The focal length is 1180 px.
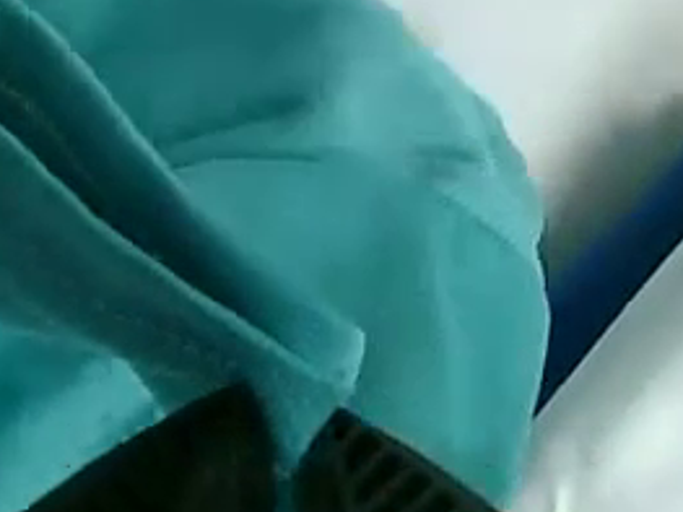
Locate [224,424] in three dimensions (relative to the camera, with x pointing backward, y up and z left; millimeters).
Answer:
(-127, -18, 13)

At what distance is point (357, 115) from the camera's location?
22.8 cm

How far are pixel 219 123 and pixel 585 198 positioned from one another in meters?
0.104

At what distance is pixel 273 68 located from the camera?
0.758ft

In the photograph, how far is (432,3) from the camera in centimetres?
27.9

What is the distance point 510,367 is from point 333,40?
7.3cm

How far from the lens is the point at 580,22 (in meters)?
0.285

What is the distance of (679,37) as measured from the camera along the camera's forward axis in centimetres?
29.0

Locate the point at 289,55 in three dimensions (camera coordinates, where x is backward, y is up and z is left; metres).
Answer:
(-0.232, 0.040, 0.010)

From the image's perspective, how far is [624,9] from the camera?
28.7 cm

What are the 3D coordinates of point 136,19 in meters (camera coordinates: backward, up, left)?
(-0.239, 0.048, 0.042)

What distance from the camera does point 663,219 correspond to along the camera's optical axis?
265 mm

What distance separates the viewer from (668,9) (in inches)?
11.37

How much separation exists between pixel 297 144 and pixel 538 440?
79mm

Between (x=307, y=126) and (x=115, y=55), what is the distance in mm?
44

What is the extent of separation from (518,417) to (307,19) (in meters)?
0.089

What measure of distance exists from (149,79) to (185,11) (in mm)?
17

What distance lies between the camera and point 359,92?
0.229m
